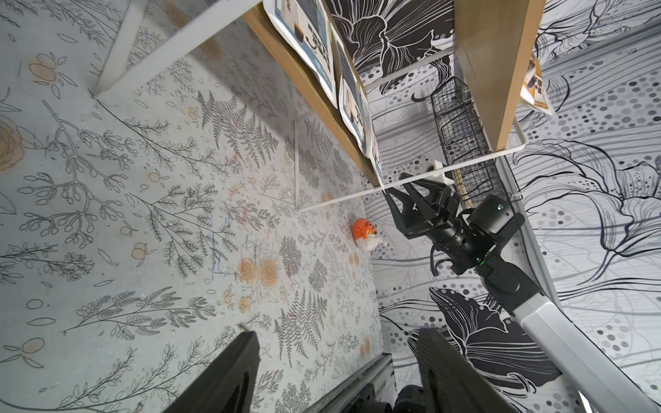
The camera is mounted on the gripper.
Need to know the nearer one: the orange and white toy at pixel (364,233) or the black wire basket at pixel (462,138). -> the orange and white toy
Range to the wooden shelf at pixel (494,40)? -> about 0.233 meters
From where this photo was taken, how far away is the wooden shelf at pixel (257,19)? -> about 0.151 meters
